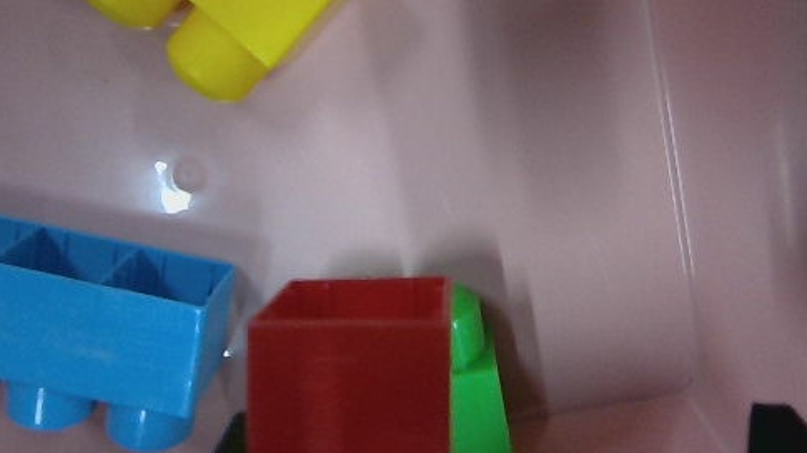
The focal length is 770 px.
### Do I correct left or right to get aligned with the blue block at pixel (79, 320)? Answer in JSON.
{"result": "left"}

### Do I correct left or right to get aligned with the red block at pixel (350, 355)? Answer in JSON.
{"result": "left"}

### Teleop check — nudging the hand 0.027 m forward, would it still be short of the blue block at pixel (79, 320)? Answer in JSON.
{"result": true}

